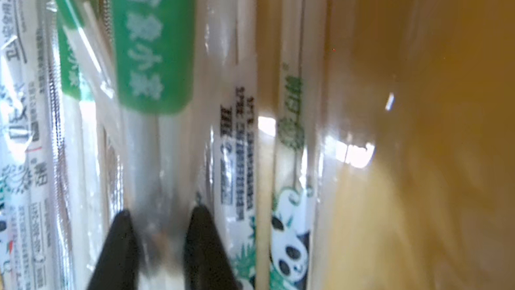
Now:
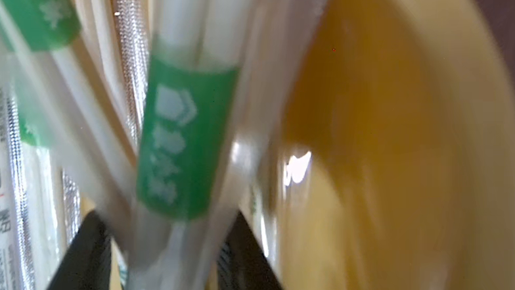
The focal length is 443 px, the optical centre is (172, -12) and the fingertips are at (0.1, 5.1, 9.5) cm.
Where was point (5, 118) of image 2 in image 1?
[45, 68]
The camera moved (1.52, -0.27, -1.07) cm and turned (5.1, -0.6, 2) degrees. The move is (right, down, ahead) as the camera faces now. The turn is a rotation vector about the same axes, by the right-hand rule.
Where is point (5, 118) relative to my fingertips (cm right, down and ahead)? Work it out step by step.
Same point in image 1: (45, 68)
Lens distortion: small
Corrected for the turn = (45, 68) rotated by (-5.1, 0.6, -2) degrees = (51, 114)
Disparity in x = 51 - 5 = 46 px
Pixels from centre = 51 - 172 = -121 px
Depth = (focal length * move right - pixels from centre * move ahead) / disparity = (443 * 1.52 - (-121) * (-1.07)) / 46 = (673.36 - 129.47) / 46 = 543.89 / 46 = 11.8 cm
Right of the camera ~ -4.4 cm
Down from the camera ~ 3.2 cm
Offset = (right, down, depth) - fingertips = (-4.4, 3.2, 11.8) - (0.1, 5.1, 9.5) = (-4.5, -1.9, 2.3) cm
Would the fingertips close on that exact spot? no
